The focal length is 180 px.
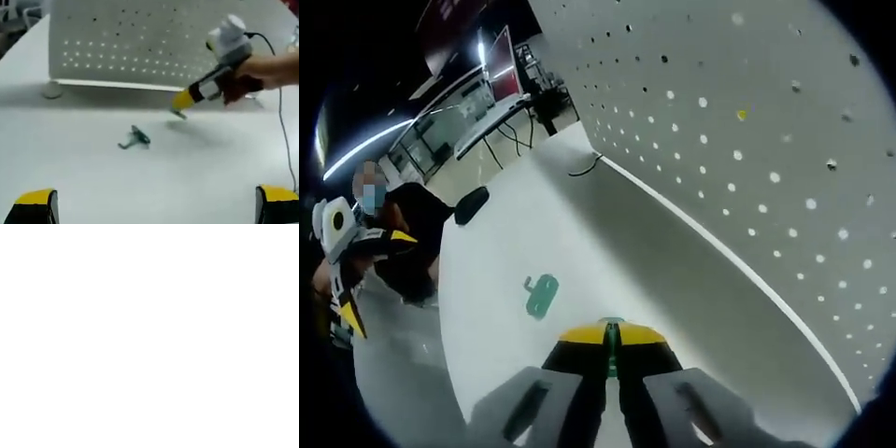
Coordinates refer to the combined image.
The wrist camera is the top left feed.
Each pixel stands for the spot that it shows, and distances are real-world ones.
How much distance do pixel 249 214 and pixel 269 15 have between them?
1.683 feet

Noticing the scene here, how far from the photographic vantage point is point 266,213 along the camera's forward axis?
6.5 centimetres

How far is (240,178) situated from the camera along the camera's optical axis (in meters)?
0.295

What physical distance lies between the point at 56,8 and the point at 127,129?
26.9cm

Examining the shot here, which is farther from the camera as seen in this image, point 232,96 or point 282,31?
point 282,31

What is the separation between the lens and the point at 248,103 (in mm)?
558

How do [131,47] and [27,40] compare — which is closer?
[131,47]

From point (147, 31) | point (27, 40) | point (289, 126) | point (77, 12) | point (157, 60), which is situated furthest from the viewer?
point (289, 126)

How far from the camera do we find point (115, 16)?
29.8 centimetres

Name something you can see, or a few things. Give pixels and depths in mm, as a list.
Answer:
- round white table (136, 195): 229 mm
- white perforated mounting plate (136, 4): 292 mm

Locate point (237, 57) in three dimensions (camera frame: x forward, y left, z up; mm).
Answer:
(258, -146, 91)

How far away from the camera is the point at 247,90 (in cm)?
29.9

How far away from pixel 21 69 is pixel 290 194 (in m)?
0.536

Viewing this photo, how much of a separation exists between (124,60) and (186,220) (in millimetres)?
330

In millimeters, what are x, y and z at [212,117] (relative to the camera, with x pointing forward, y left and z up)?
(425, -158, -15)

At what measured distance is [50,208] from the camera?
2.96 inches

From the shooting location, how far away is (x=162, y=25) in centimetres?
33.7

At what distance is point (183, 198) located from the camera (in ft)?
0.791
